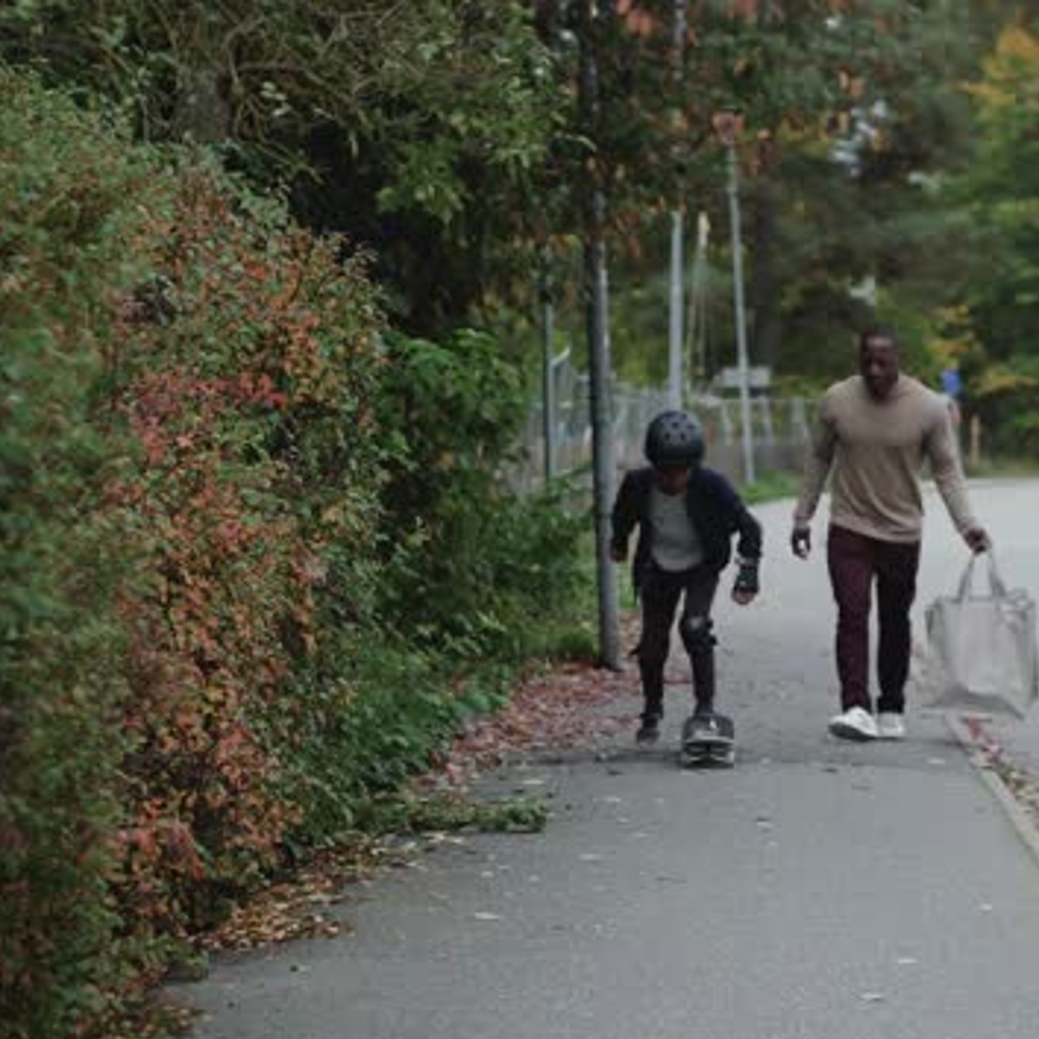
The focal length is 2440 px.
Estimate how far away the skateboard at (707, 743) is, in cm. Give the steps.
Edge pixels: (681, 741), (735, 741)
Real span ≈ 23.6 cm
Span in the image = 735 - 681 = 54 px
Distance = focal length × real span / span in the image = 2440 × 23.6 / 54 = 1066.4 cm
